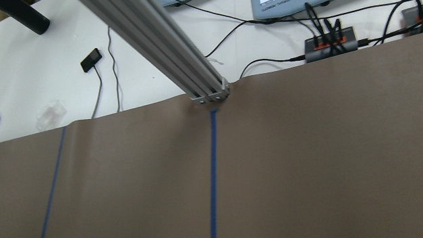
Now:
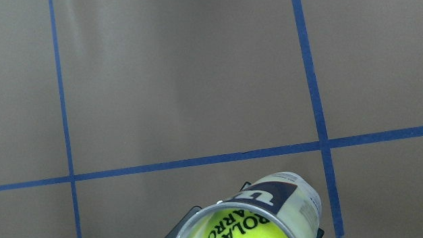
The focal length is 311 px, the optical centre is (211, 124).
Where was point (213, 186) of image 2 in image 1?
out of view
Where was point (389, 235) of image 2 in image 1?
out of view
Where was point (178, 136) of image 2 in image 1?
out of view
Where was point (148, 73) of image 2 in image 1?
out of view
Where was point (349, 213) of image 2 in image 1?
out of view
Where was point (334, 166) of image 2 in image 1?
out of view
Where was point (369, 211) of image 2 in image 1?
out of view
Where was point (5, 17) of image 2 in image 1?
[23, 166]
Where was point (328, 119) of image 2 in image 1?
out of view
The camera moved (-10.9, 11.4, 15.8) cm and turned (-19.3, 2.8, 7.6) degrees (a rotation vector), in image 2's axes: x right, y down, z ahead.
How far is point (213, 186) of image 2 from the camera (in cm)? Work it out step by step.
Same point in image 1: out of view, so can't triangulate
Depth by eye ≈ 40.9 cm
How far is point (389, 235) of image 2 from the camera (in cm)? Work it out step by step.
Same point in image 1: out of view, so can't triangulate
Depth by eye ≈ 32.4 cm
